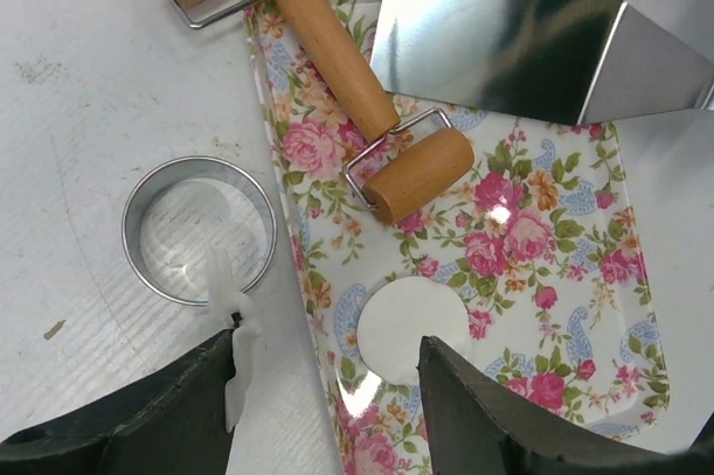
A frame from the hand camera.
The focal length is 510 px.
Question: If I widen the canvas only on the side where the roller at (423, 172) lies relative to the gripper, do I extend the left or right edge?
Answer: right

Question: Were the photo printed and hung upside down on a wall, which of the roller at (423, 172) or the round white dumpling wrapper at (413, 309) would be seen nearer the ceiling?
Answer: the round white dumpling wrapper

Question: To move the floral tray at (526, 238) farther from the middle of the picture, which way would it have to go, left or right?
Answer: right

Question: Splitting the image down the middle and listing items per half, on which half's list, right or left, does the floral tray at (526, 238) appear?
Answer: right

